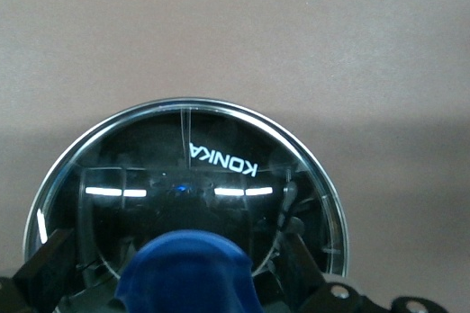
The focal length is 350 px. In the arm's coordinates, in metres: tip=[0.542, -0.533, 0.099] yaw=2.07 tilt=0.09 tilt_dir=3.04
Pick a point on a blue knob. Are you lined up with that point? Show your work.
Blue knob: pixel (188, 283)
Going straight down, the gripper lands at: (178, 252)
Gap right in the picture ≈ 0.004 m
Gap up in the picture ≈ -0.003 m
Picture right, in the arm's axes = (cos(yaw), sin(yaw)) = (cos(2.07), sin(2.07)) = (-0.479, 0.878)
Picture up, in the arm's axes = (-sin(yaw), cos(yaw)) = (-0.878, -0.479)
Move = gap right * picture right + gap up * picture up = 0.004 * (-0.479, 0.878) + (-0.003) * (-0.878, -0.479) = (0.001, 0.005) m
New position = tip + move = (0.542, -0.533) + (0.001, 0.005) = (0.543, -0.528) m
Distance to move = sqrt(0.001^2 + 0.005^2) = 0.005 m
Lined up (within 0.02 m)? 0.005 < 0.02, so yes
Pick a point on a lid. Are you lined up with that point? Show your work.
Lid: pixel (167, 165)
Going straight down, the gripper lands at: (178, 252)
Gap right in the picture ≈ -0.005 m
Gap up in the picture ≈ 0.038 m
Picture right, in the arm's axes = (cos(yaw), sin(yaw)) = (cos(2.07), sin(2.07)) = (-0.479, 0.878)
Picture up, in the arm's axes = (-sin(yaw), cos(yaw)) = (-0.878, -0.479)
Move = gap right * picture right + gap up * picture up = -0.005 * (-0.479, 0.878) + 0.038 * (-0.878, -0.479) = (-0.031, -0.023) m
New position = tip + move = (0.542, -0.533) + (-0.031, -0.023) = (0.511, -0.556) m
Distance to move = sqrt((-0.031)^2 + (-0.023)^2) = 0.039 m
Lined up (within 0.02 m)? 0.039 >= 0.02, so no
